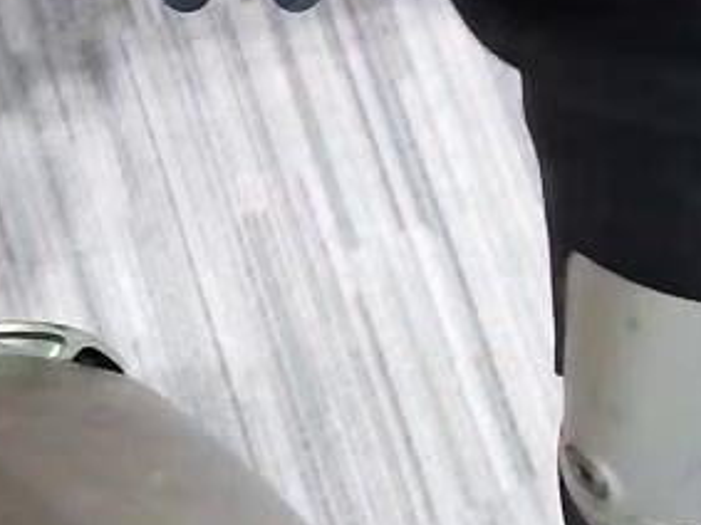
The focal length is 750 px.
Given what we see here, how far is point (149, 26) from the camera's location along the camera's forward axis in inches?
25.58

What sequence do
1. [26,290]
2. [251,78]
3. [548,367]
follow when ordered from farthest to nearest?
[548,367] → [251,78] → [26,290]

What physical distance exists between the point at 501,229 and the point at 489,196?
3.3 cm

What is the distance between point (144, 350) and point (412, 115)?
0.335 metres

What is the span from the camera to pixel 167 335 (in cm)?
64.0

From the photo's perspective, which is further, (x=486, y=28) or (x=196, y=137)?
(x=196, y=137)

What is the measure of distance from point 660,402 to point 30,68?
0.638 metres

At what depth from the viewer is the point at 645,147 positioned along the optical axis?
69mm

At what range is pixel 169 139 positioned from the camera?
2.132ft

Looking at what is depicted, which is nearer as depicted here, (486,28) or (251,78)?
(486,28)

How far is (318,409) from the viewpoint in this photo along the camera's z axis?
26.84 inches

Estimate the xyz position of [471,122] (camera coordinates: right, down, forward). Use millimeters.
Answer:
(118, -140, 749)

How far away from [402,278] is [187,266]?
7.96 inches

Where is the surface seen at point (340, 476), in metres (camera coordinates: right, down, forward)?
(-0.011, 0.186, 0.685)

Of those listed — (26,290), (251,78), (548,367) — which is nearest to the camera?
(26,290)

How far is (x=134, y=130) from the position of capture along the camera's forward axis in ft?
2.099

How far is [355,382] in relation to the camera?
0.695 meters

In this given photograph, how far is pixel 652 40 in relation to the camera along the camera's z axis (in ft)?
0.203

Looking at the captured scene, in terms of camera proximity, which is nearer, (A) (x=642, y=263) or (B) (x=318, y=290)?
(A) (x=642, y=263)

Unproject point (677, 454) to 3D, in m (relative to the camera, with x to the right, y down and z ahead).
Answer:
(0.034, 0.020, 0.088)

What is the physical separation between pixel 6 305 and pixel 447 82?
1.507 ft

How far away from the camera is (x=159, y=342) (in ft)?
2.092

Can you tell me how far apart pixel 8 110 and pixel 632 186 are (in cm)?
63.3
